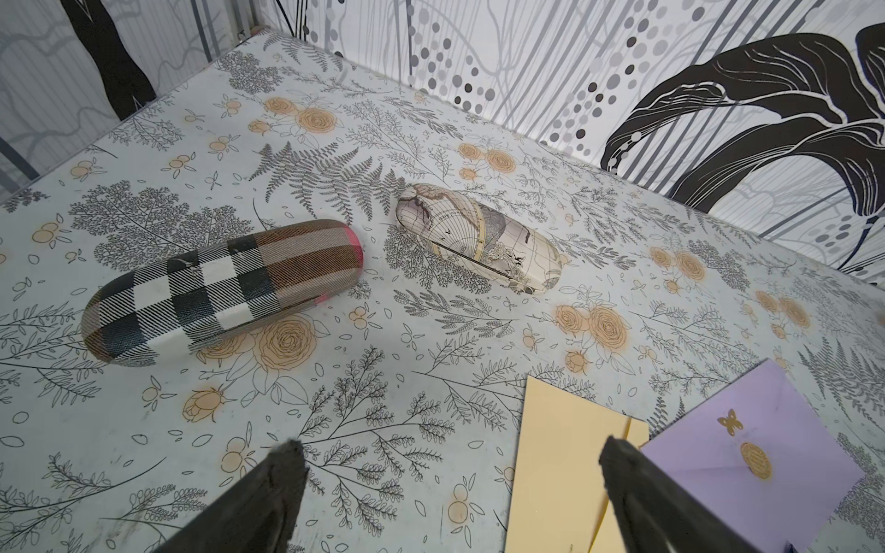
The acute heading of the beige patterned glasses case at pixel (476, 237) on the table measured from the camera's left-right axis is 20°.
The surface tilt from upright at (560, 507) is 88°.
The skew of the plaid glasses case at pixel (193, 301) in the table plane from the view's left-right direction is 31°.
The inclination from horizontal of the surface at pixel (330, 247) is 9°.
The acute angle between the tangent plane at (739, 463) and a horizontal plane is 3°.
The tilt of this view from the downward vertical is 35°.
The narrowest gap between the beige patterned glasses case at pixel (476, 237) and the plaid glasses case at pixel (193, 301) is 4.3 cm.
